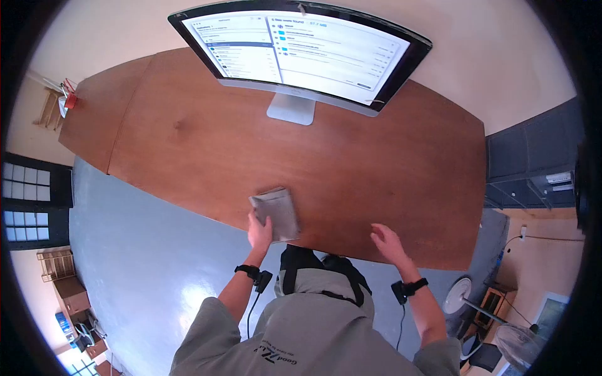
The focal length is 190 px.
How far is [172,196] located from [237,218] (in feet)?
1.066

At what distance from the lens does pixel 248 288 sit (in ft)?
1.421

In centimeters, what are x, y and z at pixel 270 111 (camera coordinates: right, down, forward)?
(-9.8, -28.3, 68.2)

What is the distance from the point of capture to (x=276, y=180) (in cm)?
67.0

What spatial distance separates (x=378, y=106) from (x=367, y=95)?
67mm

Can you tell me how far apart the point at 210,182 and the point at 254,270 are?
0.395 m

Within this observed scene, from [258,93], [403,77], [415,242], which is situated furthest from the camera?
[258,93]

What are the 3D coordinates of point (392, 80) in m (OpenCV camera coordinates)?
(0.230, -0.253, 0.366)

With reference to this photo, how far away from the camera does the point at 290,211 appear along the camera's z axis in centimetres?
61.3

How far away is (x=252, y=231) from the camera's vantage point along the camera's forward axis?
1.858 feet

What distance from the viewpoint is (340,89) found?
490 mm

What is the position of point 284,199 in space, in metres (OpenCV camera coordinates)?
(-0.041, 0.042, 0.621)

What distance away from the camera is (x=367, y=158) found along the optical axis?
648 mm

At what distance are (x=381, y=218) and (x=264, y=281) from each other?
1.437 feet

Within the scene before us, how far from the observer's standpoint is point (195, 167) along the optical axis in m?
0.703

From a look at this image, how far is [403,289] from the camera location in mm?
408

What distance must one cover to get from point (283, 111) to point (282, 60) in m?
0.265

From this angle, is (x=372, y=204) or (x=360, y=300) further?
(x=372, y=204)

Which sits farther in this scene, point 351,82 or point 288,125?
point 288,125

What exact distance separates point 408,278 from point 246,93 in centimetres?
83.4

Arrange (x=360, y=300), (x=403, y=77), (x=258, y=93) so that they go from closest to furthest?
(x=403, y=77) → (x=360, y=300) → (x=258, y=93)

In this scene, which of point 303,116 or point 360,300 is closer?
point 360,300

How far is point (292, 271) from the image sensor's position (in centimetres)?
51.4
